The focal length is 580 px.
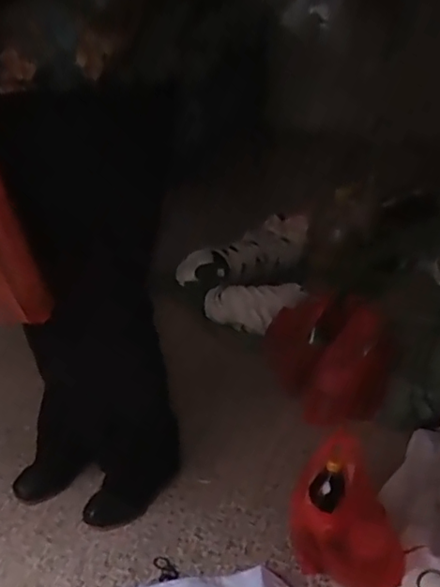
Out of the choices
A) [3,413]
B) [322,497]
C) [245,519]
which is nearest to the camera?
[322,497]

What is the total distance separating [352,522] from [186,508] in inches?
15.06

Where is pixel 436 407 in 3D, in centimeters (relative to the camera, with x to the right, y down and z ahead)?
(49.4, 26.0, 126.4)

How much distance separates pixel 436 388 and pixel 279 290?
592 millimetres

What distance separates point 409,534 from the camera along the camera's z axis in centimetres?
100.3

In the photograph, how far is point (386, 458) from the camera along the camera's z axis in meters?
1.28

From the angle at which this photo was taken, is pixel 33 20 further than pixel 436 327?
No

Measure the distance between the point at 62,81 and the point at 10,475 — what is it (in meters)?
0.84

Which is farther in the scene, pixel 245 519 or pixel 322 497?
pixel 245 519

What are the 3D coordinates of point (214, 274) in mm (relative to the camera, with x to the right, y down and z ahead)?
(-16, -57, 2069)

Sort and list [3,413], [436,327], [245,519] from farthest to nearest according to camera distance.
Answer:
1. [3,413]
2. [436,327]
3. [245,519]

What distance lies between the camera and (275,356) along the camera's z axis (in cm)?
141.1

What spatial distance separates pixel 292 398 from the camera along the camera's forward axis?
132.9cm

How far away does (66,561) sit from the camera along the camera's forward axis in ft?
3.32

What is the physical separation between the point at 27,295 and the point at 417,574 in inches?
26.17

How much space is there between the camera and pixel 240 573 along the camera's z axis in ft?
3.16

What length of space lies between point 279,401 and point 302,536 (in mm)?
402

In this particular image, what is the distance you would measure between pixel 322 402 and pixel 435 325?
1.013ft

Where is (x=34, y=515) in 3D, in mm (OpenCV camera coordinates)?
(-377, 452, 1134)

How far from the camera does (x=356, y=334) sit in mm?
1291

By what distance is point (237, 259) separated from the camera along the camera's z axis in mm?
2064

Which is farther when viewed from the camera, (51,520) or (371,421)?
(371,421)

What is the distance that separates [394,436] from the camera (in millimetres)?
1287
